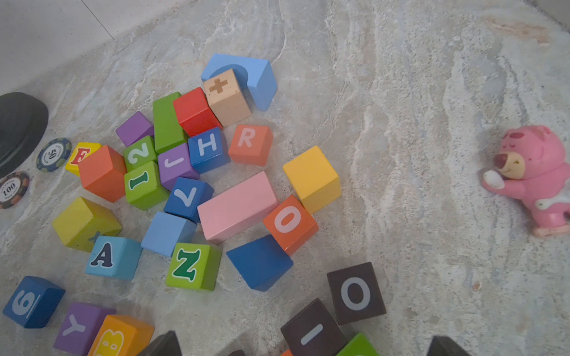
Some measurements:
(1) Need to know how much deeper the spot at pixel (98, 64) is than the spot at pixel (538, 195). Give it in centimeters.
Solution: 22.5
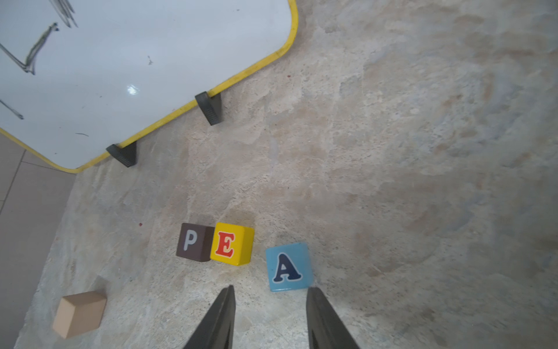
(2) Need to know how much deeper the spot at pixel (51, 280) is than the spot at pixel (287, 142). Give it in centimeters.
Solution: 10.3
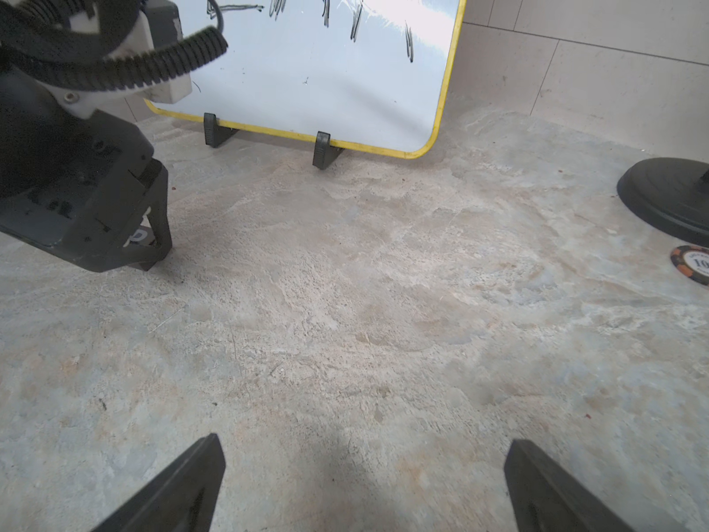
(3) Need to know how much deeper the spot at pixel (59, 265) is than the spot at pixel (632, 514). Give it in centimeters.
Solution: 12.1
